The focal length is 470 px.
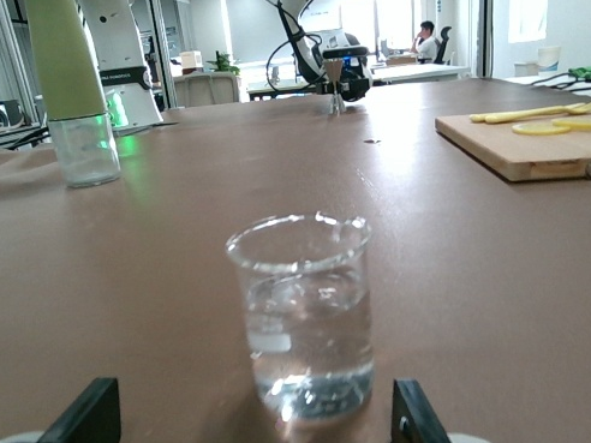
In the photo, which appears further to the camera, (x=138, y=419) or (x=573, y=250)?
(x=573, y=250)

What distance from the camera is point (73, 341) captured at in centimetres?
22.3

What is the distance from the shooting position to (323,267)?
15.4 cm

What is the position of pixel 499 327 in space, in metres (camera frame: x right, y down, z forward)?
(0.087, 0.045, 0.199)

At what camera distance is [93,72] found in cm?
56.2

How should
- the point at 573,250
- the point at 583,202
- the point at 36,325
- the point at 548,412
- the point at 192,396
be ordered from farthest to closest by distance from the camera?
1. the point at 583,202
2. the point at 573,250
3. the point at 36,325
4. the point at 192,396
5. the point at 548,412

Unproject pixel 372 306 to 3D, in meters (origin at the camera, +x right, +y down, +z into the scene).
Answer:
(0.038, 0.041, 0.226)

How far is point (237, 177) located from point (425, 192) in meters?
0.227

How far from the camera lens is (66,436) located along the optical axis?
0.374ft

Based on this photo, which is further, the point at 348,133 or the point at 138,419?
the point at 348,133

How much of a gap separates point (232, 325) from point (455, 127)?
46.0cm

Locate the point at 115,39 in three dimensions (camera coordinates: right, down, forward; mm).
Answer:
(-411, -418, 1055)

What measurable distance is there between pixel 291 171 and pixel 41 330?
341 millimetres

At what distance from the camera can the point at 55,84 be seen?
0.536m

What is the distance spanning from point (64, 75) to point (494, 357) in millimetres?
544

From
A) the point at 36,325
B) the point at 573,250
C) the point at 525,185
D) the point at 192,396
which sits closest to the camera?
the point at 192,396

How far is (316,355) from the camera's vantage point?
0.158m

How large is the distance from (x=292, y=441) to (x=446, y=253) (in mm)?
161

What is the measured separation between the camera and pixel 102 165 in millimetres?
580

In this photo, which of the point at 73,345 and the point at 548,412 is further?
the point at 73,345

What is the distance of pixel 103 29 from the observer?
1.036 metres

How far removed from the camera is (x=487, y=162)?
1.485 ft

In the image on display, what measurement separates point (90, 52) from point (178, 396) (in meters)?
0.514
